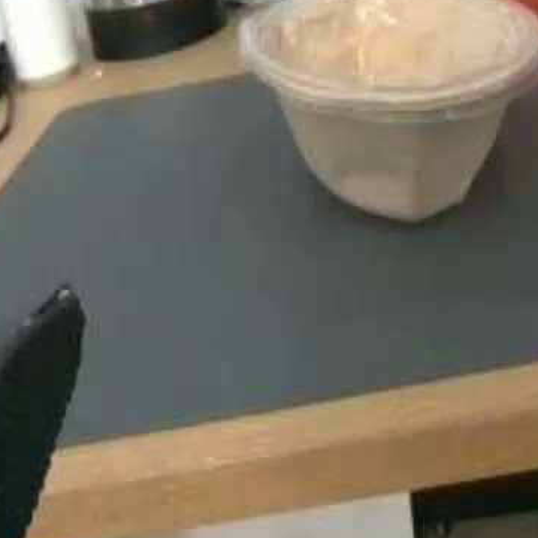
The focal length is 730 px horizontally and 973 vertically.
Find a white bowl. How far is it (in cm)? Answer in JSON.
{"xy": [378, 129], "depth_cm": 33.4}
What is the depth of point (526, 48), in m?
0.334
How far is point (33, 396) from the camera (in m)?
0.098
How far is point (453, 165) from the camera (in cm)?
34.9
